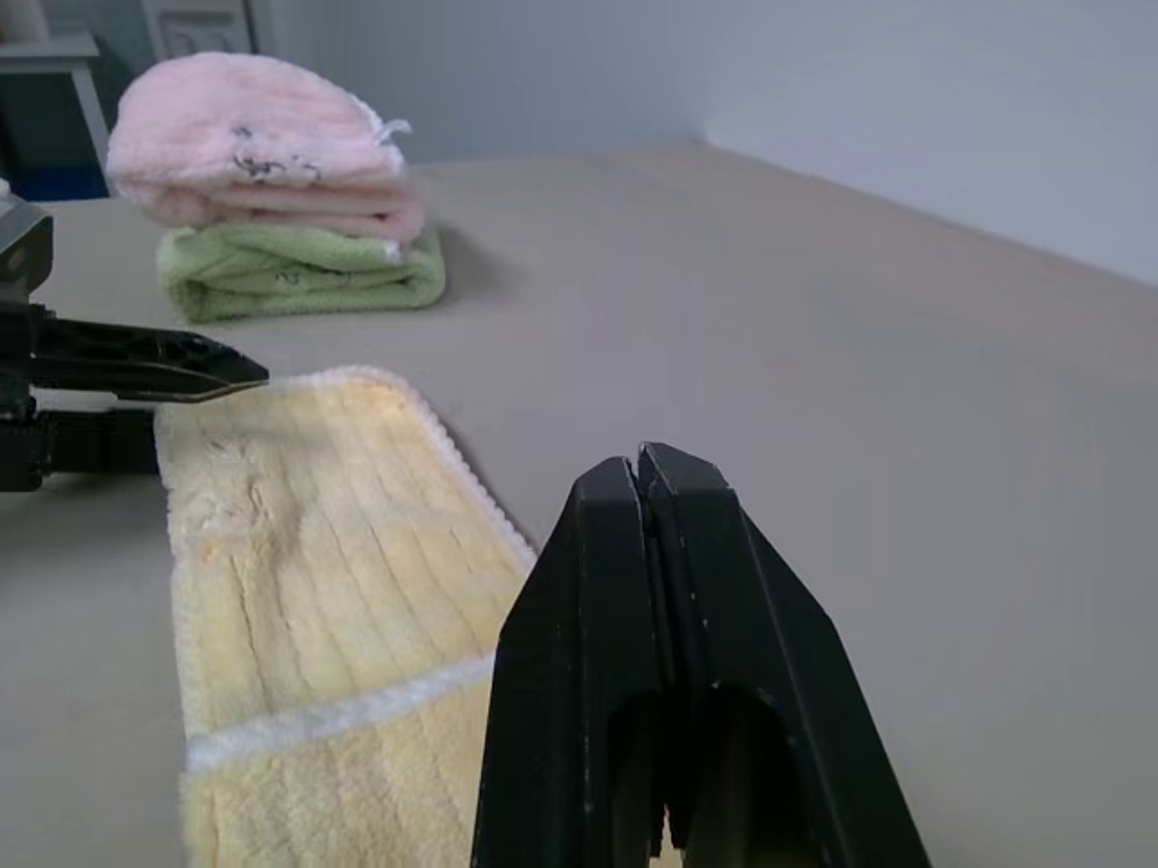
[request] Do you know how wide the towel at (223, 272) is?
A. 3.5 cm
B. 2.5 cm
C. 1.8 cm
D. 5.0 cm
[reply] D. 5.0 cm
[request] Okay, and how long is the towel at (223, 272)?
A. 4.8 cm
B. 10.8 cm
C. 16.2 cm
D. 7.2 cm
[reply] C. 16.2 cm
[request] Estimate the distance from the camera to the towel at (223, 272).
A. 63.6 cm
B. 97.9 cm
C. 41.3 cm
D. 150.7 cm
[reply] C. 41.3 cm
